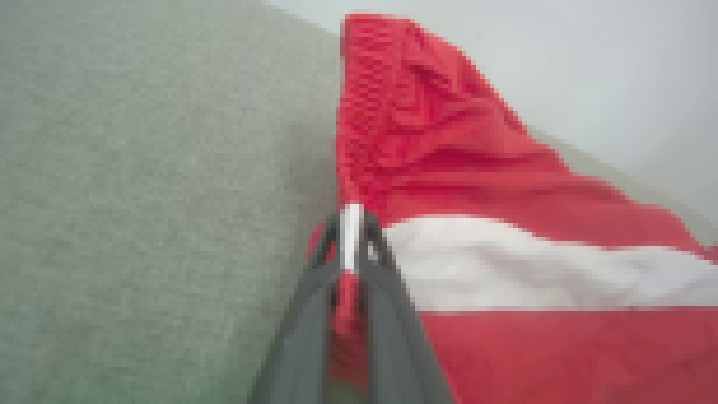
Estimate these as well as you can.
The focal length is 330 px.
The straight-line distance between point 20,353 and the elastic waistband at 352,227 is 3.6 inches.
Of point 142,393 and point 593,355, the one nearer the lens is point 142,393.
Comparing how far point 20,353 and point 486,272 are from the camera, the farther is point 486,272.
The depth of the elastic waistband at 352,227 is 3.5 inches.
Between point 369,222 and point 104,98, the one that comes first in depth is point 369,222.
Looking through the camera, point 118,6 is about 7.2 inches away.
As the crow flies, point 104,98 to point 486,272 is 6.6 inches.
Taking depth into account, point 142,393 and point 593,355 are 6.1 inches apart.
